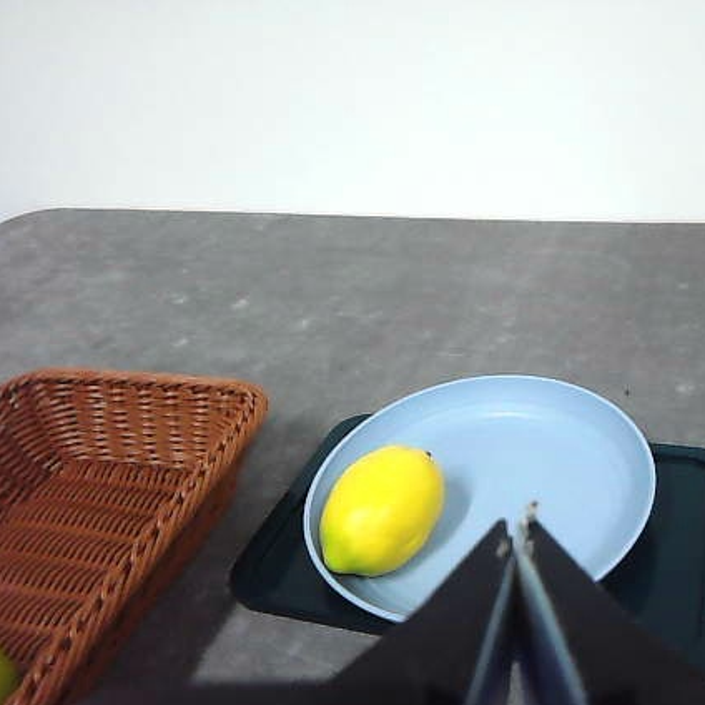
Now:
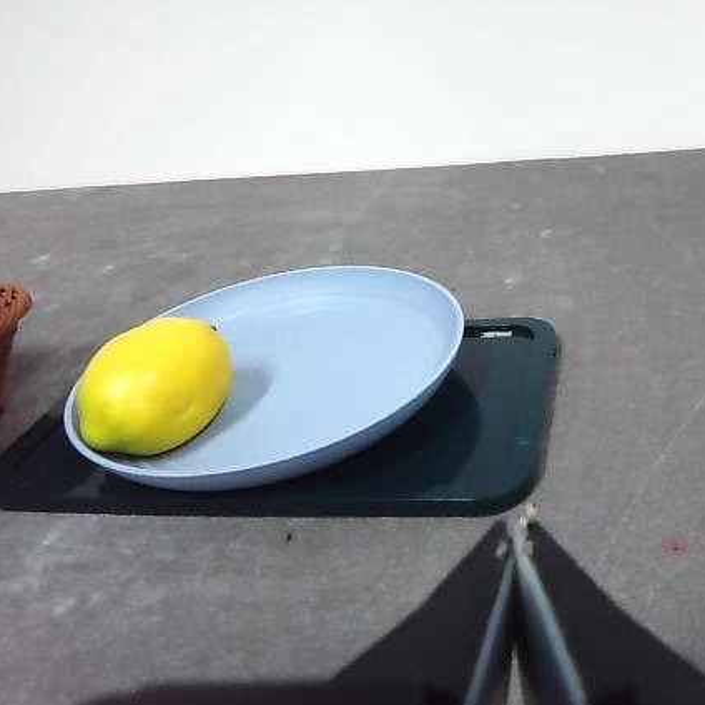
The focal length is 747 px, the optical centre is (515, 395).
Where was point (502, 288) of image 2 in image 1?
[675, 398]
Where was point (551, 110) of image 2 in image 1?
out of view
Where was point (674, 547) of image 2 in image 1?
out of view
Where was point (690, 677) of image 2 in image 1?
on the gripper
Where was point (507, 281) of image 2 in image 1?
[680, 390]
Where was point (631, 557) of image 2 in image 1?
out of view
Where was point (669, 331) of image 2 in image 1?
out of view
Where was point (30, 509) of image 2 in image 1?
[274, 612]
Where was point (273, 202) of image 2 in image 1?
[445, 254]
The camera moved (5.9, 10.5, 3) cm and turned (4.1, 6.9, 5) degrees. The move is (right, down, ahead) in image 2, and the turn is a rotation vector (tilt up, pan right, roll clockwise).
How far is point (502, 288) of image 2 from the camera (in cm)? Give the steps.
Match in image 1: (675, 398)
Lens distortion: small
Without the rotation = (675, 398) rotated by (-4.1, -6.9, -5) degrees = (585, 441)
Parallax in y = 441 − 288 = 153 px
Pixels from centre = 441 − 395 = 46 px
Depth = (focal length × move down − pixels from centre × move ahead) ÷ parallax = (747 × 10.5 − 46 × 3) ÷ 153 = (7843.5 − 138) ÷ 153 = 7705.5 ÷ 153 = 50.4 cm
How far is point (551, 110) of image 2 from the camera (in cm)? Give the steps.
Match in image 1: out of view, so can't triangulate
Depth by eye ≈ 71.6 cm
